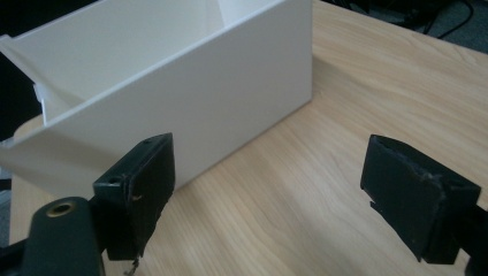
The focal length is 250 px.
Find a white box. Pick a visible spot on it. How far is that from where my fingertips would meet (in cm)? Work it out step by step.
Where the fingertips would meet: pixel (263, 152), depth ≈ 11.2 cm
White box: pixel (182, 71), depth ≈ 19.9 cm
Forward = object depth - fingertip depth = 19.9 - 11.2 = 8.7 cm
Right of the fingertips ≈ -5.8 cm
Down from the fingertips ≈ -5.9 cm
Distance = √(forward² + right² + down²) = √(8.7² + (-5.8)² + (-5.9)²) = 12.0 cm
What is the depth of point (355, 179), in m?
0.249
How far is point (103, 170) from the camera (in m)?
0.214
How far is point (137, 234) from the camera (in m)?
0.069
